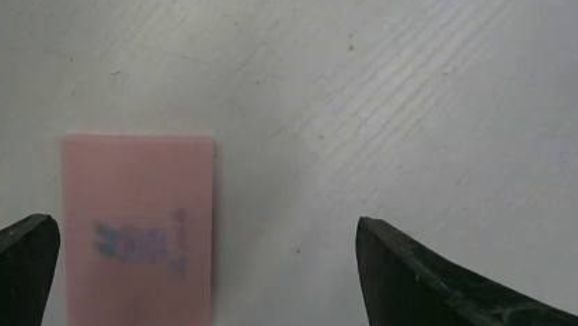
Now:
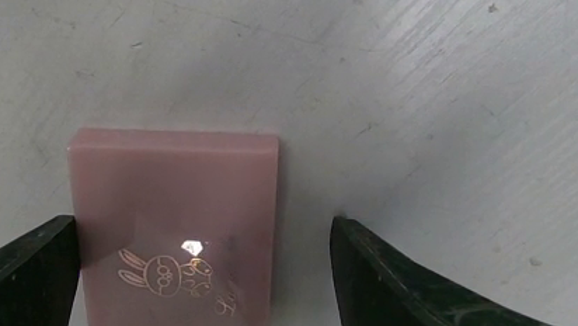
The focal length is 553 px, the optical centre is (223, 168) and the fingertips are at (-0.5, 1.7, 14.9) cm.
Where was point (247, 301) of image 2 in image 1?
[193, 265]
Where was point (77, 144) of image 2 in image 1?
[68, 146]
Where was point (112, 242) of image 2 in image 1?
[91, 222]
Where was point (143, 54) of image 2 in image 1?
[120, 79]
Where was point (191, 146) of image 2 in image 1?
[152, 143]
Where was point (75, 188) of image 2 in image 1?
[63, 181]
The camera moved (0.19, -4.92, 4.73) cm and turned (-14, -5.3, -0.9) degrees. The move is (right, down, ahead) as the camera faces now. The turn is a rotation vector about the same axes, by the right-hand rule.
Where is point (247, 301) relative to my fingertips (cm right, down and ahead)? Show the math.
In image 1: (193, 265)
Lens distortion: small
With the camera's turn undone = (193, 265) rotated by (14, 5.3, 0.9) degrees = (244, 129)
Parallax in y = 129 - 301 = -172 px
Pixels from centre = 129 - 168 = -39 px
Depth = (focal length * move down - pixels from centre * move ahead) / parallax = (553 * (-4.92) - (-39) * 4.73) / (-172) = (-2720.76 - (-184.47)) / (-172) = -2536.29 / (-172) = 14.7 cm
Right of the camera = (x - centre x) * depth / focal length = (247 - 223) * 14.7 / 553 = 0.6 cm
Down from the camera = (y - centre y) * depth / focal length = (301 - 168) * 14.7 / 553 = 3.5 cm
Offset = (right, down, depth) - fingertips = (0.6, 3.5, 14.7) - (-0.5, 1.7, 14.9) = (1.1, 1.8, -0.2) cm
Between the fingers? maybe
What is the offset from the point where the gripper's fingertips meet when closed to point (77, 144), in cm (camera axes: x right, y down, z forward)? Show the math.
In image 1: (68, 146)
Lens distortion: small
With the camera's turn undone = (68, 146) rotated by (14, 5.3, 0.9) degrees = (118, 6)
Parallax in y = 6 - 144 = -138 px
Pixels from centre = 6 - 168 = -162 px
Depth = (focal length * move down - pixels from centre * move ahead) / parallax = (553 * (-4.92) - (-162) * 4.73) / (-138) = (-2720.76 - (-766.26)) / (-138) = -1954.5 / (-138) = 14.2 cm
Right of the camera = (x - centre x) * depth / focal length = (77 - 223) * 14.2 / 553 = -3.7 cm
Down from the camera = (y - centre y) * depth / focal length = (144 - 168) * 14.2 / 553 = -0.6 cm
Offset = (right, down, depth) - fingertips = (-3.7, -0.6, 14.2) - (-0.5, 1.7, 14.9) = (-3.2, -2.3, -0.7) cm
Between the fingers? no
